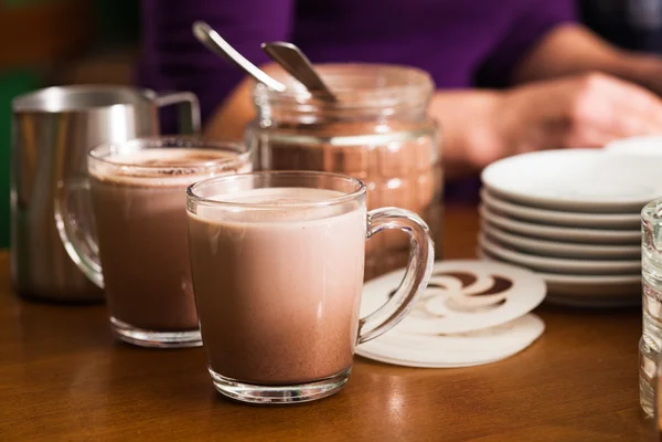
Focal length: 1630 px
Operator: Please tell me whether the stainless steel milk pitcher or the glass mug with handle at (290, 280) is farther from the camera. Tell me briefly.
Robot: The stainless steel milk pitcher.
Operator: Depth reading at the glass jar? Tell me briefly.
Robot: 87.9 cm or so.
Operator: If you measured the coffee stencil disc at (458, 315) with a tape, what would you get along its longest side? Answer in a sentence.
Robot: It's 9.6 cm long.
